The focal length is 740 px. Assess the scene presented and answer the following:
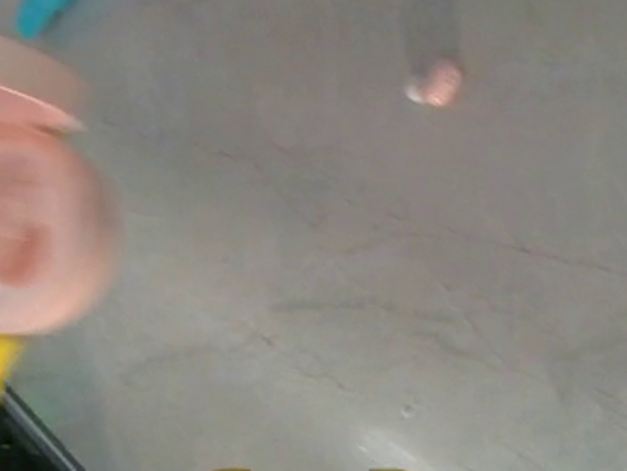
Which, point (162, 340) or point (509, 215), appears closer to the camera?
point (509, 215)

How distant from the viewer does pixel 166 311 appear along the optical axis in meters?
0.45

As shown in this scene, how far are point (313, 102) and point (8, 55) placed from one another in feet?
0.94

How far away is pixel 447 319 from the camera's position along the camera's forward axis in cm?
33.9

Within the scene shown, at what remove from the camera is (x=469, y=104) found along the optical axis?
0.34 meters

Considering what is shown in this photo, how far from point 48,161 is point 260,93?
0.29 metres

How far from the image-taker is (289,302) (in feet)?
1.29

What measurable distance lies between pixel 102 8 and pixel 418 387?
34.3 centimetres

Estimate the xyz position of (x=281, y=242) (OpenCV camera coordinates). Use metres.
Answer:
(-0.017, 0.004, 0.400)

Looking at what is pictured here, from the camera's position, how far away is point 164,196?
0.46 m

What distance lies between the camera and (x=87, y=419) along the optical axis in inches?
19.11

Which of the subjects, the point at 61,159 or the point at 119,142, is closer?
the point at 61,159

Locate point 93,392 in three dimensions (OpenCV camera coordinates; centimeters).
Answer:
(-14.5, 10.4, 48.5)

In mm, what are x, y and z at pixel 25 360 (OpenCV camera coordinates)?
(-209, 91, 531)

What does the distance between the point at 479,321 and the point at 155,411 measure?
21.7 cm

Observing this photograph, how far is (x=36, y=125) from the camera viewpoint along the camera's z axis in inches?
5.36

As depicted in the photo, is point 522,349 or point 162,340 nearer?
point 522,349

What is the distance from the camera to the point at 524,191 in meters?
0.32

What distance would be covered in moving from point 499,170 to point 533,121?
25 mm

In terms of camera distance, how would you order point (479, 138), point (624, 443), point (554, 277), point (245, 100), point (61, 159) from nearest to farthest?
point (61, 159) → point (624, 443) → point (554, 277) → point (479, 138) → point (245, 100)

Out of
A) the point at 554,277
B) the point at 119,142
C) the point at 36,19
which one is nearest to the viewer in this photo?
the point at 554,277

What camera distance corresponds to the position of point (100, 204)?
13.7 cm

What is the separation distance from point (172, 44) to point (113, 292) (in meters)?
0.16
